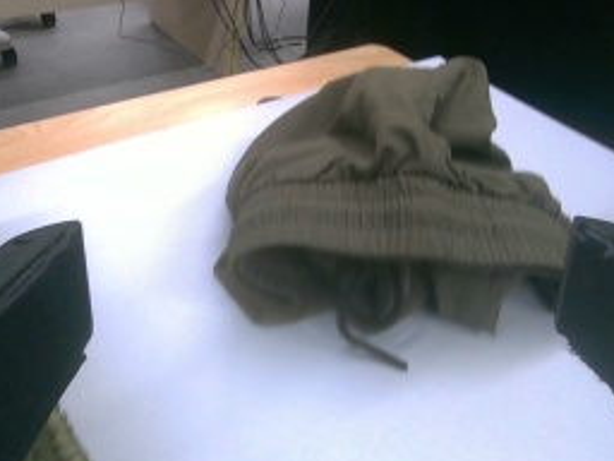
Input: Is the gap between the camera and pixel (528, 322) smaller than 20 cm?
Output: no
Input: Range to the dark drawstring located at (368, 342)? Give it in cm.
Output: 33.4
Input: Estimate the distance from the camera to pixel (49, 157). Give it in cm.
Output: 44.1
Input: How far back from the lens is pixel (20, 58)? Give it in cm.
Output: 170.0
Input: What depth does the camera see pixel (101, 414) at? Give it in cm.
Output: 26.9
